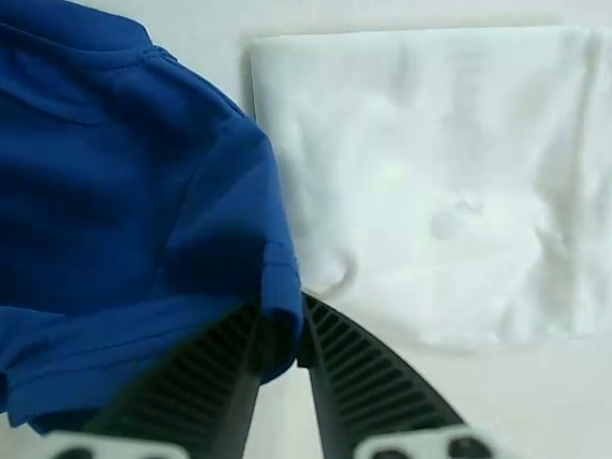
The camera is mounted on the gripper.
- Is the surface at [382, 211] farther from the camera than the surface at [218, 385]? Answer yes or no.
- Yes.
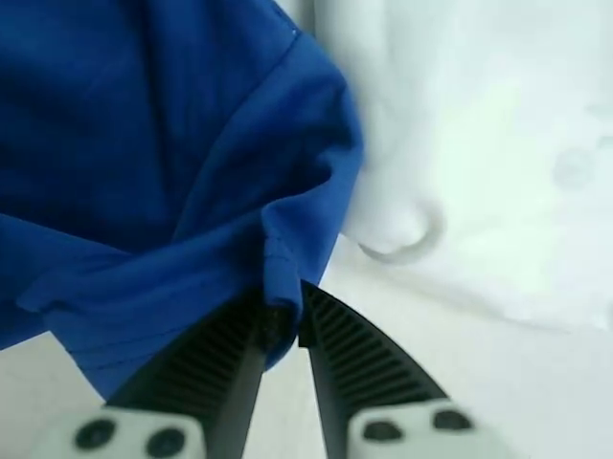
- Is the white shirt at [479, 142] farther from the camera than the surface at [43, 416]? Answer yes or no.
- No.
